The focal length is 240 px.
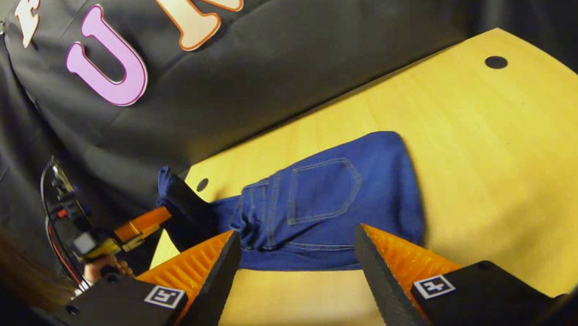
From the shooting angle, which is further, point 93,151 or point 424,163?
point 93,151

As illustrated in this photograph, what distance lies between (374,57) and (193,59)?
43.9cm

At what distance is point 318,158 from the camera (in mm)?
415

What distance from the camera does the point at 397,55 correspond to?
0.471 meters

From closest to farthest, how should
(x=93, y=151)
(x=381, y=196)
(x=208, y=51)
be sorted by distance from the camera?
(x=381, y=196) → (x=208, y=51) → (x=93, y=151)

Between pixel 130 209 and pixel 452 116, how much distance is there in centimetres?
124.5

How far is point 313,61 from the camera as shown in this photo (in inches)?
19.35

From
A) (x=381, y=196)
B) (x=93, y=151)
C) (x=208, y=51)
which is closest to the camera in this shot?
(x=381, y=196)

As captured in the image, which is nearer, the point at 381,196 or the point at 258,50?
the point at 381,196

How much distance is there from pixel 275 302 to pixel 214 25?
0.629m

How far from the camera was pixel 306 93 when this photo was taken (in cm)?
57.2

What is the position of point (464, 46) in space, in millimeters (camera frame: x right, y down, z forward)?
(468, -326, 417)

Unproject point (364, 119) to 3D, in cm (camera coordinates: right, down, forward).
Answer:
(17.1, -10.8, 50.2)

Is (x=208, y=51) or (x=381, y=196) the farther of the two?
(x=208, y=51)

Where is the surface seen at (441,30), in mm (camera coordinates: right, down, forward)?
(375, -349, 395)

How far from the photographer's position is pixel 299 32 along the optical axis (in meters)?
0.429

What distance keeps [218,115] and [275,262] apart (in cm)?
45.8

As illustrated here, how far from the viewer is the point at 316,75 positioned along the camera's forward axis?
526 millimetres

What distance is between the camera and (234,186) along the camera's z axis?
614 mm

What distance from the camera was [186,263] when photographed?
10.6 centimetres

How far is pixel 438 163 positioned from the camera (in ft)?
1.086

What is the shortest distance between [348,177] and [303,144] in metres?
0.230

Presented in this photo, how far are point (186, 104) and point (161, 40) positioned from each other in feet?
0.700
